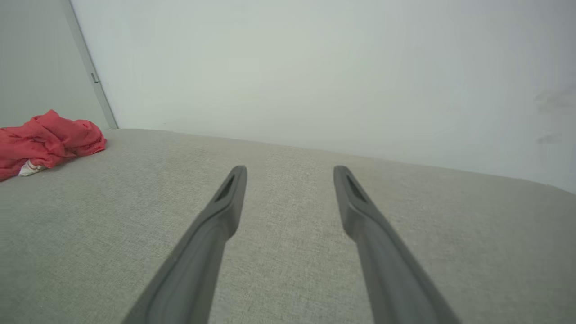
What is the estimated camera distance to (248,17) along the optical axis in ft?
1.812

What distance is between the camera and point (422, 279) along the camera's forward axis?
55 mm

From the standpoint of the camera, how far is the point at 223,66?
2.075 feet

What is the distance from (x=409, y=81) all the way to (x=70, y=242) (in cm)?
65.8

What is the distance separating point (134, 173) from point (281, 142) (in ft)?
1.344

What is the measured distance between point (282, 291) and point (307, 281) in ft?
0.079

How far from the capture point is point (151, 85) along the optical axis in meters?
0.750

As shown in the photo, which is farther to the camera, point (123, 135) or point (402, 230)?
point (123, 135)

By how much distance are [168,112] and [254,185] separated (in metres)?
0.620

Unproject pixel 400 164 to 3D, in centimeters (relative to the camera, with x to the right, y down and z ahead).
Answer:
(20.7, 1.1, 39.6)

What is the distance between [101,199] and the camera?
30.3 centimetres

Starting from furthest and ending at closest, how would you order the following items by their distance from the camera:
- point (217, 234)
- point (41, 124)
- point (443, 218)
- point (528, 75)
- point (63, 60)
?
point (63, 60)
point (528, 75)
point (41, 124)
point (443, 218)
point (217, 234)

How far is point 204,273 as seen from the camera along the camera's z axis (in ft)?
0.210

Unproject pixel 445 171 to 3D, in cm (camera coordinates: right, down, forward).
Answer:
(28.3, 2.2, 38.3)

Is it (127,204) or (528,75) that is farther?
(528,75)

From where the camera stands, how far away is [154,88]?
75.2 centimetres

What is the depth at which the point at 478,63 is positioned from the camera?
44.8 cm

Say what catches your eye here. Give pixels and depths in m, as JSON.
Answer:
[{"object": "garment", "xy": [45, 141], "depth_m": 0.374}]
